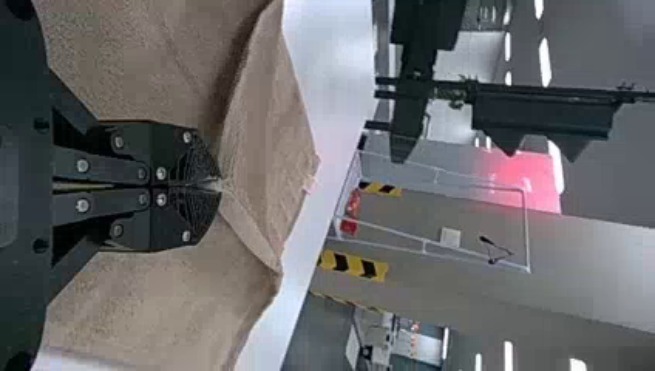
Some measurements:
[INFO] which farther the point at (433, 150) or the point at (607, 115): point at (433, 150)
[INFO] depth reading for the point at (553, 263) (meters): 2.01
[INFO] the point at (617, 342) camera range (meters): 1.92
[INFO] the point at (419, 107) depth estimate (meters): 0.26
[INFO] viewer distance to the point at (132, 115) (meters): 0.21
